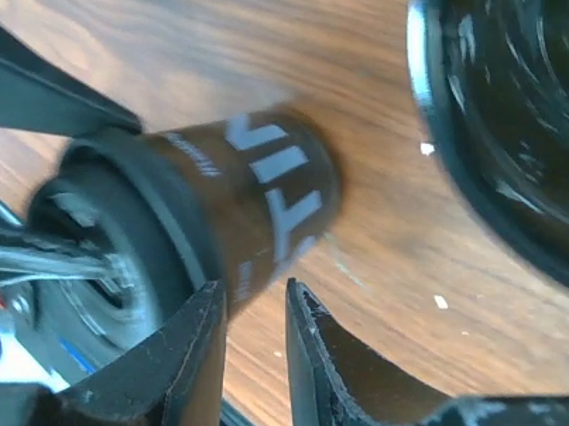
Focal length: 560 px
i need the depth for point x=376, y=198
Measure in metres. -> 0.233 metres
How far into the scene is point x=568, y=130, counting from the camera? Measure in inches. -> 4.7 inches
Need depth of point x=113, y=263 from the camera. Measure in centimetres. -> 17.2 centimetres
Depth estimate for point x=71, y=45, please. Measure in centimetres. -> 33.1 centimetres
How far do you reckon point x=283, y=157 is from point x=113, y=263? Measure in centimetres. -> 7.3 centimetres
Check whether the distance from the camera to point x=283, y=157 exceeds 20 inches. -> no
